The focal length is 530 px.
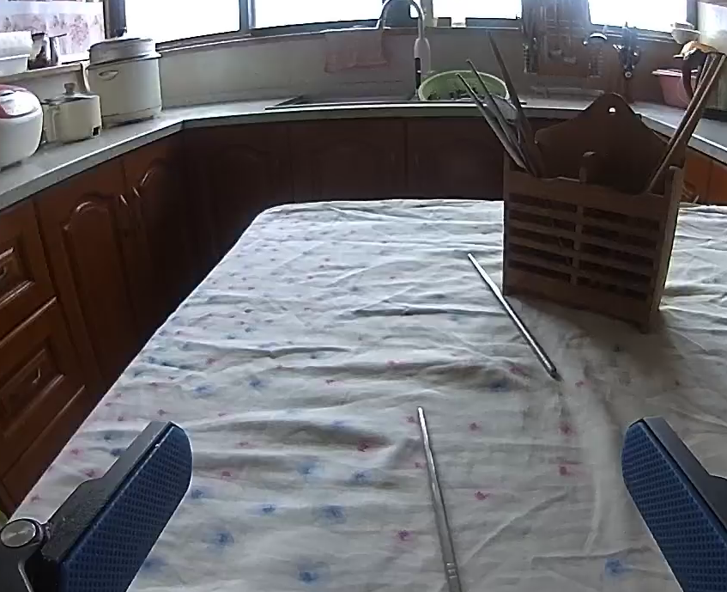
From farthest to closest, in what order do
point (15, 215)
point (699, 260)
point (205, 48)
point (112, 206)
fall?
point (205, 48) > point (112, 206) > point (15, 215) > point (699, 260)

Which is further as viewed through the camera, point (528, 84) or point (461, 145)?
point (528, 84)

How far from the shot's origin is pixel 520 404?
33.0cm

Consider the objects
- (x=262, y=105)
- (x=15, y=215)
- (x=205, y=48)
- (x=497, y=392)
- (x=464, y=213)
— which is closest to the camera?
(x=497, y=392)

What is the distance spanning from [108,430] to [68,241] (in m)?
0.931

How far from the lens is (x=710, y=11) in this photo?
1.624 m

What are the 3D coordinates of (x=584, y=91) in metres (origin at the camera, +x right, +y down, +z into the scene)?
(0.783, -0.729, 1.681)

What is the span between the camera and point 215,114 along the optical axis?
160.4 centimetres

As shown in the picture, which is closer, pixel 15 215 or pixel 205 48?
pixel 15 215

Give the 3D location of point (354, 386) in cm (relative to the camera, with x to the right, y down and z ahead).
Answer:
(-0.7, 6.1, 35.9)

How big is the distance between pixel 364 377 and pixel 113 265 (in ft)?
3.651

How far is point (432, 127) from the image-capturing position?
4.802ft

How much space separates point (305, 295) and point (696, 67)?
1.537 meters

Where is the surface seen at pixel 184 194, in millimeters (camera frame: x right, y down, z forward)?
(-583, -321, 1628)

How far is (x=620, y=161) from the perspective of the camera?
1.360 ft

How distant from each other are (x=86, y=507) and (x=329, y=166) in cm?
154.3

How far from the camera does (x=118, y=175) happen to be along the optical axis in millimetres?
1256

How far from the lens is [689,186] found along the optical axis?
3.518ft

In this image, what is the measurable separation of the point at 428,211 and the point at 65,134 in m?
1.194

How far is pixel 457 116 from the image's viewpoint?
1437 millimetres

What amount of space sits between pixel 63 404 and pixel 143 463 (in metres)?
1.179

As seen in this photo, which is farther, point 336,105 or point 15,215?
point 336,105

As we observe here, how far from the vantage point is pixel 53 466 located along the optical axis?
28.9 cm
